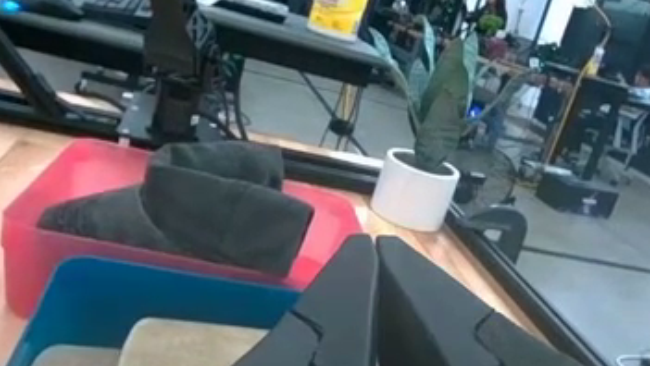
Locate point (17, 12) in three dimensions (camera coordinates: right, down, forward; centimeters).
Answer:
(-52.3, -29.2, 100.3)

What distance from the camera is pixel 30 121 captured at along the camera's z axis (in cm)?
69.7

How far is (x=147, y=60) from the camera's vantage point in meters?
0.693

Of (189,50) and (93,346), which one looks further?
(189,50)

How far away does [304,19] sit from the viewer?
1.241 meters

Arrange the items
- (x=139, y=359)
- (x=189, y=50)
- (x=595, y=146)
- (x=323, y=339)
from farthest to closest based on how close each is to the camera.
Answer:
(x=595, y=146), (x=189, y=50), (x=139, y=359), (x=323, y=339)

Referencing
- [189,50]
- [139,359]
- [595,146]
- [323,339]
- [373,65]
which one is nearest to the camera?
[323,339]

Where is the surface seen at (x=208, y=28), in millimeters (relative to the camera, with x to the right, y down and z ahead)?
(-135, -179, 687)

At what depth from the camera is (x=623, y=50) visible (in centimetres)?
425.8

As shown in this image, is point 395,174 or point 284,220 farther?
point 395,174

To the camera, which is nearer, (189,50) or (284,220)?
(284,220)

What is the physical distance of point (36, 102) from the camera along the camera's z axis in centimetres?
70.0

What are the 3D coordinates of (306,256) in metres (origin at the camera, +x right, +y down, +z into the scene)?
(-0.018, 0.069, 0.578)

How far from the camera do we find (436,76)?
26.83 inches

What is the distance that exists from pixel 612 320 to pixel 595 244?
960 mm

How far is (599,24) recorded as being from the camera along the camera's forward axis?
4207 millimetres

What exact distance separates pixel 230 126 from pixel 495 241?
36.5 cm

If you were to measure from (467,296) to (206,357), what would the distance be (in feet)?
0.746

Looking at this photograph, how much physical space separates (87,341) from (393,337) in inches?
11.67

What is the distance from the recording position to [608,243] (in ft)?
12.054

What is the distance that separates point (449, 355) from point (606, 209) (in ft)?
14.459

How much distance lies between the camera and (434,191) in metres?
0.722

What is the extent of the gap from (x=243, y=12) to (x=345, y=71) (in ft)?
0.767
